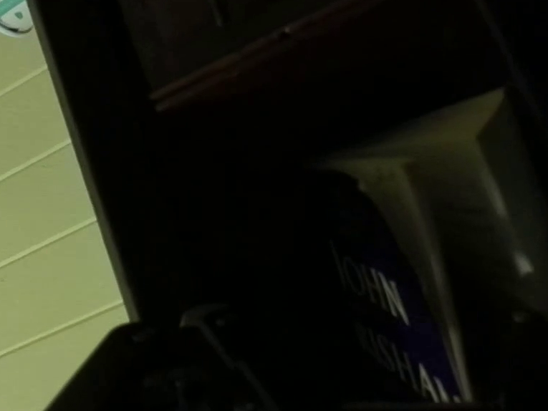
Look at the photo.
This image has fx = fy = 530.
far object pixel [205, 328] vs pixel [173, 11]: pixel [173, 11]
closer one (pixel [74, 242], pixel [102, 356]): pixel [102, 356]
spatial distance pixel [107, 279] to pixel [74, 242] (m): 0.05
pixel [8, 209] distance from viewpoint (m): 0.50
